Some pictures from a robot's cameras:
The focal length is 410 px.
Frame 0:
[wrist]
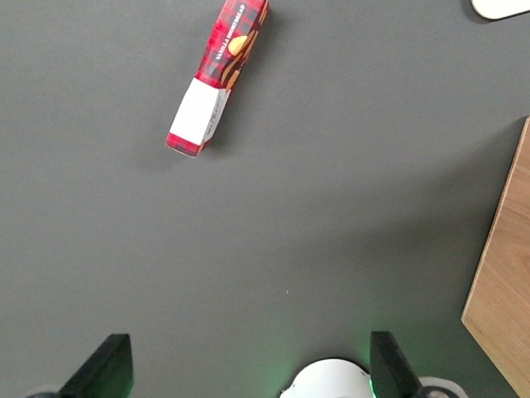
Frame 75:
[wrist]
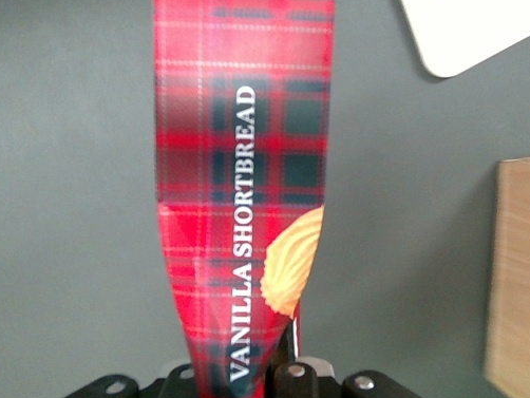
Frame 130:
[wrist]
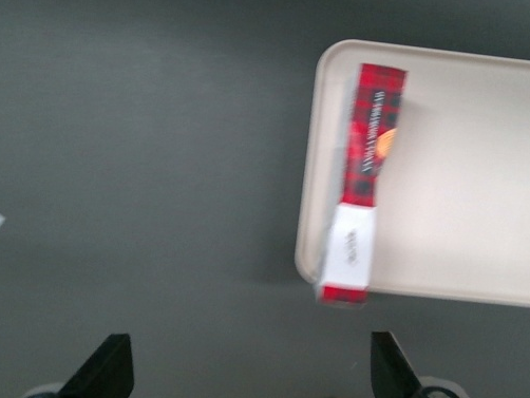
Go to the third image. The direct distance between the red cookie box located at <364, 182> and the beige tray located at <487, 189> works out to 0.189 metres.
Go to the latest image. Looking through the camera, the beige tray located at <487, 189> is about 0.450 metres away.
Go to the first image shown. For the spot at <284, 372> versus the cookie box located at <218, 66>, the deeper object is the spot at <284, 372>.
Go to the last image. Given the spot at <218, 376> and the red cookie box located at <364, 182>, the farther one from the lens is the spot at <218, 376>.
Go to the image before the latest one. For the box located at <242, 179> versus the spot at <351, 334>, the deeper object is the spot at <351, 334>.
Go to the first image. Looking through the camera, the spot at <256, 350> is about 0.723 metres away.
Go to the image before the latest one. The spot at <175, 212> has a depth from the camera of 0.098 metres.
